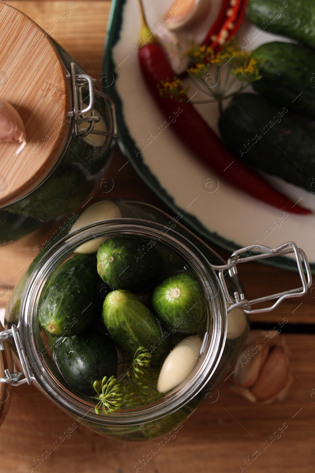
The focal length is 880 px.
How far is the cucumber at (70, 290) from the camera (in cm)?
40.7
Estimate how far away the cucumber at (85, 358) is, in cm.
40.5
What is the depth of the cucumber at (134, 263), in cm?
40.8
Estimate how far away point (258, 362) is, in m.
0.47
